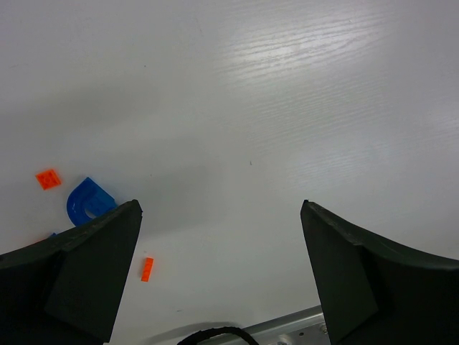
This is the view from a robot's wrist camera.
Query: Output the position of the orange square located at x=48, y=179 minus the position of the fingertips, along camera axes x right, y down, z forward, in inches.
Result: (-6.5, -0.5, 4.4)
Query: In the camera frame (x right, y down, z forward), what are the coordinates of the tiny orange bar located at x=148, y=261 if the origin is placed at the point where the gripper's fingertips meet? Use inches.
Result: (-3.2, 3.0, 5.9)
